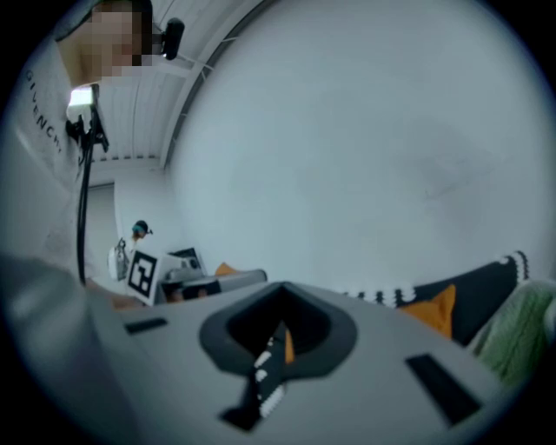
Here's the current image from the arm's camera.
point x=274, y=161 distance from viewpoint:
57 cm
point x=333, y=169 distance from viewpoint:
43 cm
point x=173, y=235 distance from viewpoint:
163 cm
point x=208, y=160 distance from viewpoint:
95 cm
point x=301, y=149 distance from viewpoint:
49 cm
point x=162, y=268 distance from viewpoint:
12 cm
